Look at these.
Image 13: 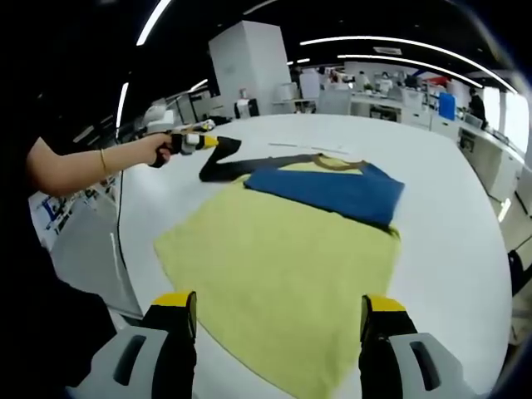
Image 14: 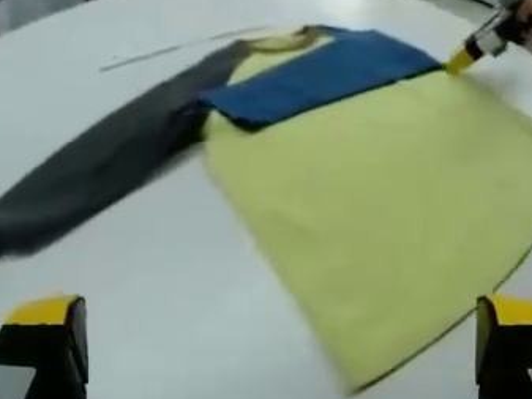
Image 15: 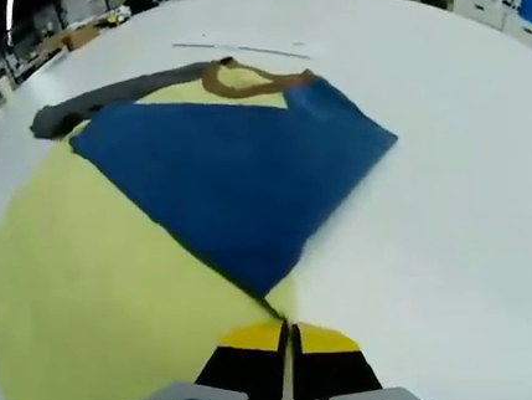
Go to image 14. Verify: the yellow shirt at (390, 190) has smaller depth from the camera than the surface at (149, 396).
no
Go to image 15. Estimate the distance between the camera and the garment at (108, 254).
15.5 cm
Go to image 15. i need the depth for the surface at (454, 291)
11.1 cm
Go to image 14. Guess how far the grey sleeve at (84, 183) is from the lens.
26.4 cm
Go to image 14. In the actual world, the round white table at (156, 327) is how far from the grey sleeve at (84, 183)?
15.0 cm
